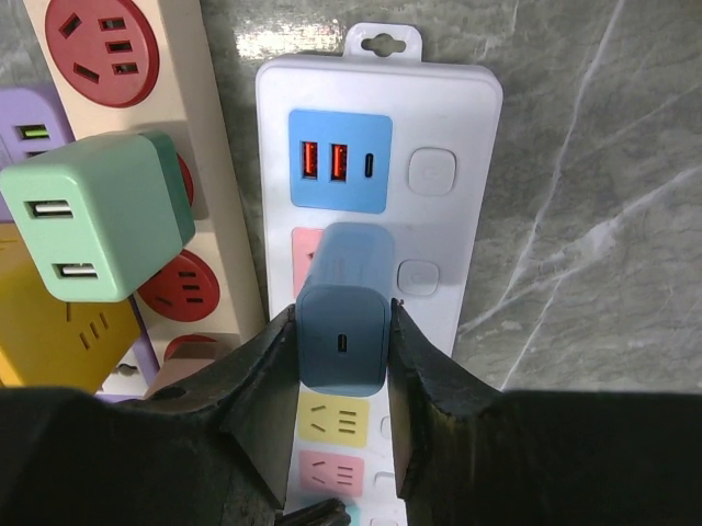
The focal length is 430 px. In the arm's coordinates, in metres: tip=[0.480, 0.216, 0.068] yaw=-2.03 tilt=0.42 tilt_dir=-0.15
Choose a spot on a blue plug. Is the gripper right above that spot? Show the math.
Blue plug: at (346, 287)
Going straight down, the gripper lands at: (344, 314)
Error right in the image ≈ 0.005 m
Error up in the image ≈ 0.024 m
Image right, in the arm's axes = (cos(yaw), sin(yaw)) = (cos(-2.03), sin(-2.03)) = (-0.443, -0.896)
Image up, in the arm's axes = (-sin(yaw), cos(yaw)) = (0.896, -0.443)
Move = error right × image right + error up × image up = 0.005 × (-0.443, -0.896) + 0.024 × (0.896, -0.443) = (0.019, -0.015) m
New position = tip + move = (0.480, 0.216) + (0.019, -0.015) = (0.499, 0.201) m
Distance to move = √(0.019² + (-0.015)²) = 0.024 m
Lined up (within 0.02 m)? 0.024 ≥ 0.02, so no
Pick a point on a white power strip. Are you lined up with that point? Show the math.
White power strip: at (461, 219)
Going straight down, the gripper lands at: (344, 314)
Error right in the image ≈ 0.038 m
Error up in the image ≈ 0.029 m
Image right, in the arm's axes = (cos(yaw), sin(yaw)) = (cos(-2.03), sin(-2.03)) = (-0.443, -0.896)
Image up, in the arm's axes = (-sin(yaw), cos(yaw)) = (0.896, -0.443)
Move = error right × image right + error up × image up = 0.038 × (-0.443, -0.896) + 0.029 × (0.896, -0.443) = (0.009, -0.047) m
New position = tip + move = (0.480, 0.216) + (0.009, -0.047) = (0.489, 0.169) m
Distance to move = √(0.009² + (-0.047)²) = 0.048 m
Lined up (within 0.02 m)? 0.048 ≥ 0.02, so no
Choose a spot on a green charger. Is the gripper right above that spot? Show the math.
Green charger: at (93, 214)
Going straight down, the gripper lands at: (344, 314)
Error right in the image ≈ -0.058 m
Error up in the image ≈ 0.046 m
Image right, in the arm's axes = (cos(yaw), sin(yaw)) = (cos(-2.03), sin(-2.03)) = (-0.443, -0.896)
Image up, in the arm's axes = (-sin(yaw), cos(yaw)) = (0.896, -0.443)
Move = error right × image right + error up × image up = -0.058 × (-0.443, -0.896) + 0.046 × (0.896, -0.443) = (0.067, 0.032) m
New position = tip + move = (0.480, 0.216) + (0.067, 0.032) = (0.547, 0.248) m
Distance to move = √(0.067² + 0.032²) = 0.074 m
Lined up (within 0.02 m)? 0.074 ≥ 0.02, so no
